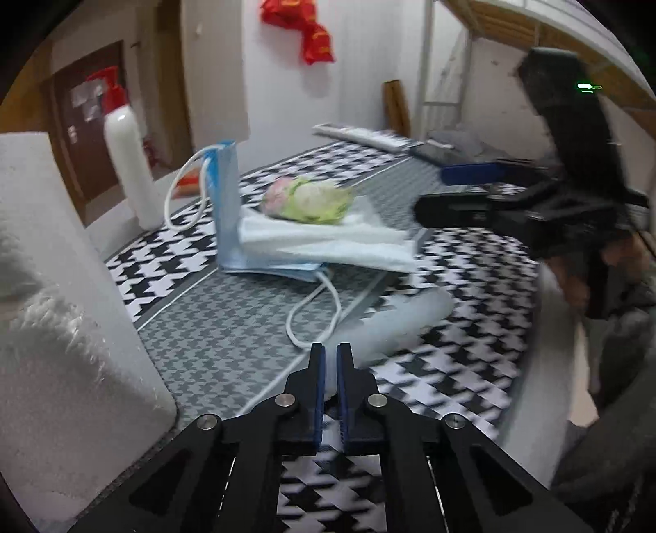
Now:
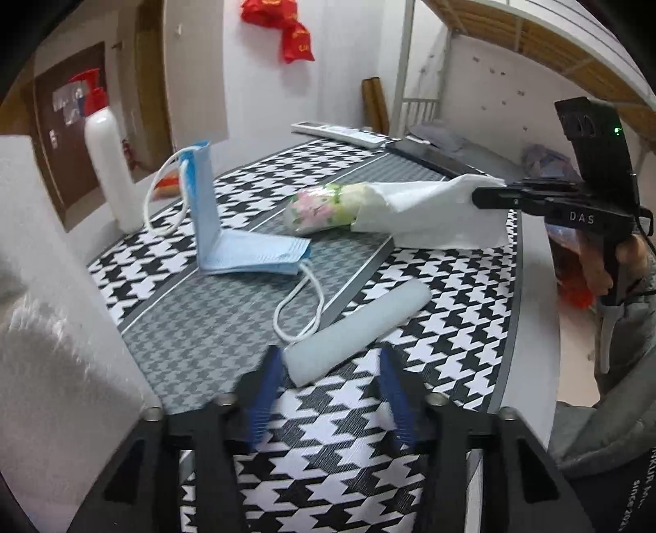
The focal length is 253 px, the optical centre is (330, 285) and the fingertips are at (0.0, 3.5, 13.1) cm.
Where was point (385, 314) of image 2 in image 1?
[405, 321]
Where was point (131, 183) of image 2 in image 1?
[151, 180]
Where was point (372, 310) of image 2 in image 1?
[392, 317]
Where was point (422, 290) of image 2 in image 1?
[442, 299]
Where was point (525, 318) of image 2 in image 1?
[543, 330]
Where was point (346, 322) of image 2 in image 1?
[364, 329]
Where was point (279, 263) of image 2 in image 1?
[298, 269]
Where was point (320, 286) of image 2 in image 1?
[337, 292]
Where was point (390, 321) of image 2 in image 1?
[411, 329]
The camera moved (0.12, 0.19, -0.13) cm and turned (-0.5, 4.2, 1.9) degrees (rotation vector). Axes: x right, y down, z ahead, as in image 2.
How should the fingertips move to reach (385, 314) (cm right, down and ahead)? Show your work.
Match in image 1: (405, 321)
Lens distortion: small
With the camera's turn undone = (405, 321) rotated by (0.5, -4.2, -1.9) degrees = (386, 316)
Disparity in y = 316 - 314 = 2 px, too small to triangulate
Estimated depth ~ 15.0 cm
Right of the camera ~ 3.4 cm
Down from the camera ~ 1.8 cm
From the fingertips = (right, down, depth) - fingertips = (3.4, 1.8, 15.0) - (0.0, 3.5, 13.1) = (3.4, -1.7, 1.9) cm
Is that point where the fingertips would close? no
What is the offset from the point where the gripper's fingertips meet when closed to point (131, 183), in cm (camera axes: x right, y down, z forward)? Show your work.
Match in image 1: (151, 180)
Lens distortion: too large to triangulate
Estimated depth ~ 18.8 cm
Right of the camera ~ -20.9 cm
Down from the camera ~ -10.7 cm
From the fingertips = (right, down, depth) - fingertips = (-20.9, -10.7, 18.8) - (0.0, 3.5, 13.1) = (-20.9, -14.2, 5.7) cm
Is that point where the fingertips would close? no
